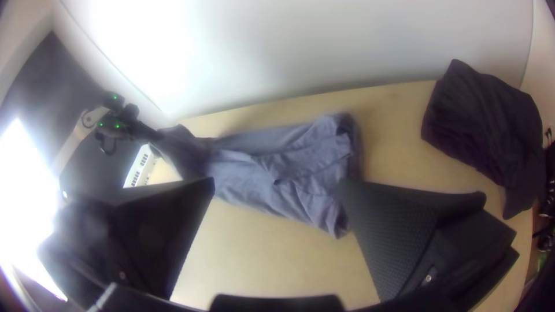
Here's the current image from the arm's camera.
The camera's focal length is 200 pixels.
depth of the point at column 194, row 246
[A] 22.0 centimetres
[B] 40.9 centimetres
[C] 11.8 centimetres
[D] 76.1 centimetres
B

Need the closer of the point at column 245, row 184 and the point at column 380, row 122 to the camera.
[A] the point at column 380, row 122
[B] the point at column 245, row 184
A

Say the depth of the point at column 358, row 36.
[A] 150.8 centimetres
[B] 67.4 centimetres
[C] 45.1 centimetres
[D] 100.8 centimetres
C

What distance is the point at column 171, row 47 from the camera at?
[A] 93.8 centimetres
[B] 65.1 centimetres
B

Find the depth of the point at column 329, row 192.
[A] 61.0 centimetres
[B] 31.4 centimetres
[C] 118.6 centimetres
B

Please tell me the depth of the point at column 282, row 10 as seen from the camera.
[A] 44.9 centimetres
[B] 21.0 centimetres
A

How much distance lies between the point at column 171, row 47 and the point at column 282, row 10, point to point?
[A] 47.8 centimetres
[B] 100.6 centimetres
A

